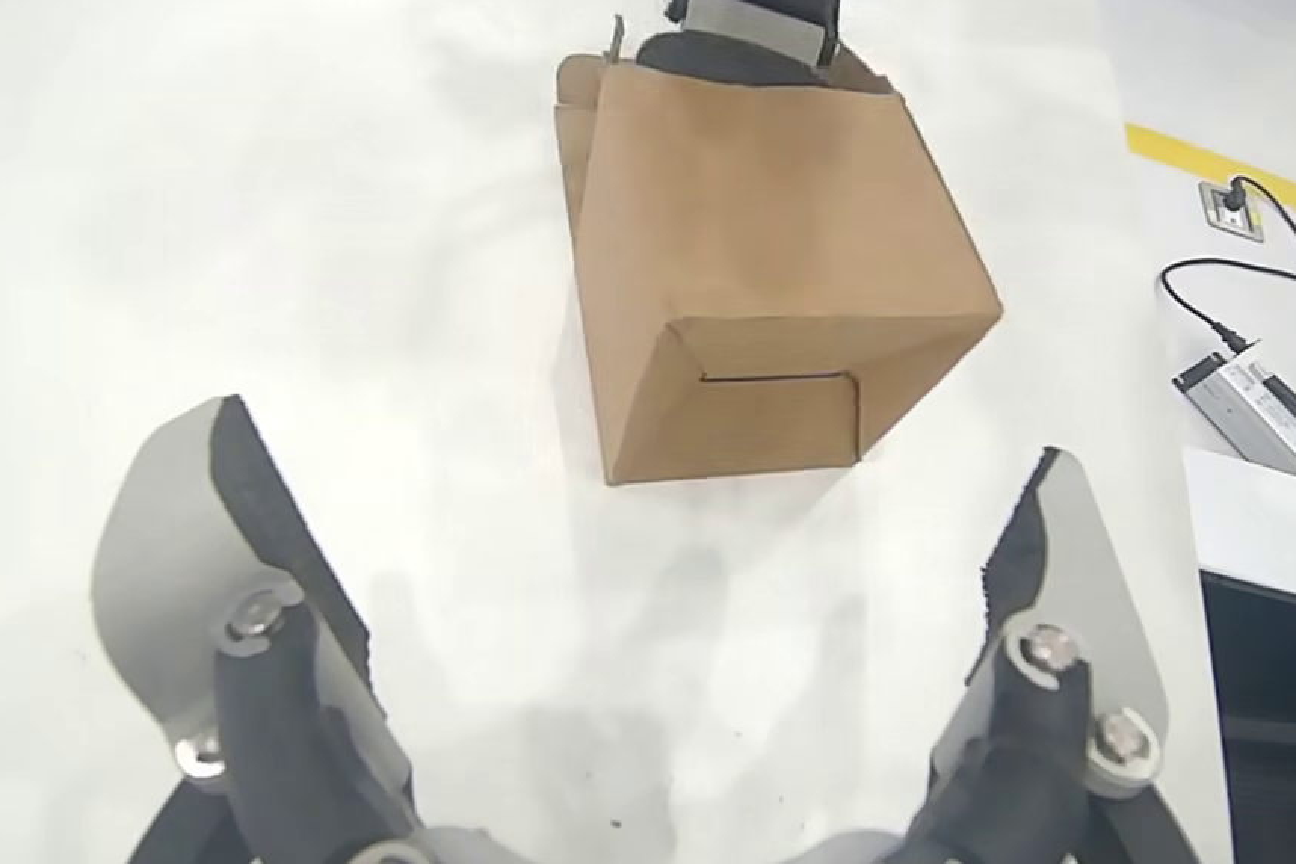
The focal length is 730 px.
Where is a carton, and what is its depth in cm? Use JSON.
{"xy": [768, 245], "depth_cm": 16.1}
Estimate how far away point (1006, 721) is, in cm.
7.6
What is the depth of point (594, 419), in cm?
21.8
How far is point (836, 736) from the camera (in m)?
0.18
